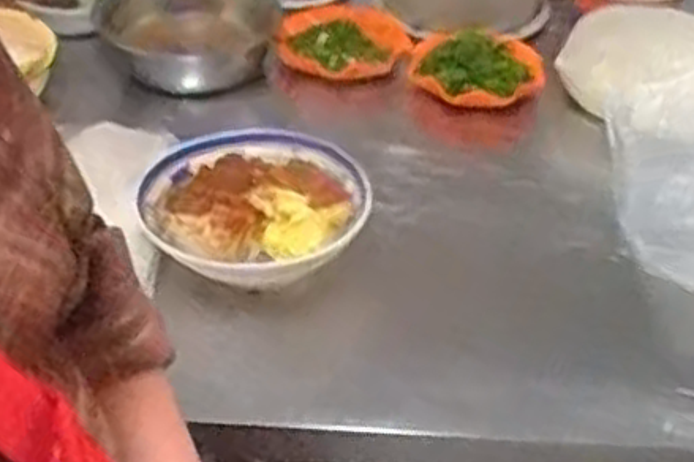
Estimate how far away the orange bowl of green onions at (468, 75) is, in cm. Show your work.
Endpoints: (407, 70), (545, 70)
Physical size ≈ 15.9 cm
Size in pixels = 545 − 407 = 138 px
Focal length ≈ 1040 px
Depth = focal length × physical size ÷ size in pixels = 1040 × 15.9 ÷ 138 = 119.8 cm
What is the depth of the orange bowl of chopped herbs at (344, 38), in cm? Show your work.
Endpoints: (274, 43), (413, 43)
Physical size ≈ 16.3 cm
Size in pixels = 413 − 274 = 139 px
Depth = focal length × physical size ÷ size in pixels = 1040 × 16.3 ÷ 139 = 122.0 cm
